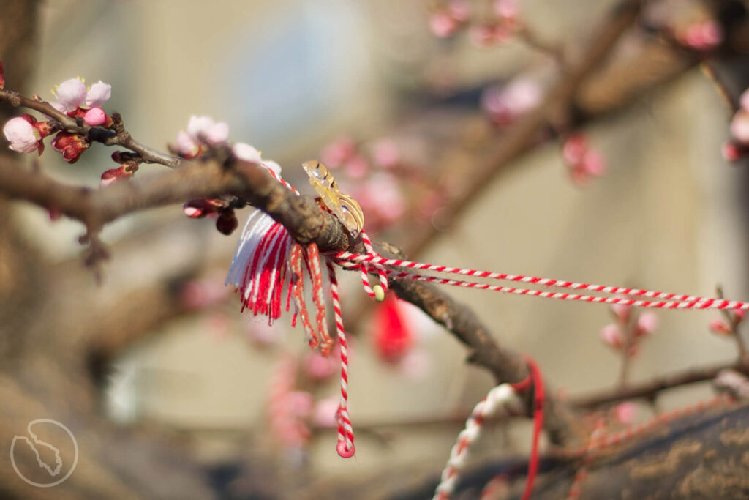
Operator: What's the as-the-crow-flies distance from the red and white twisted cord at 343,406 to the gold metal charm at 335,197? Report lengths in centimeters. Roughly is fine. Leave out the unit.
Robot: 6
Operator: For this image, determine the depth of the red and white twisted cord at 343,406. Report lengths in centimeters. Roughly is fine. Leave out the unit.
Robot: 25
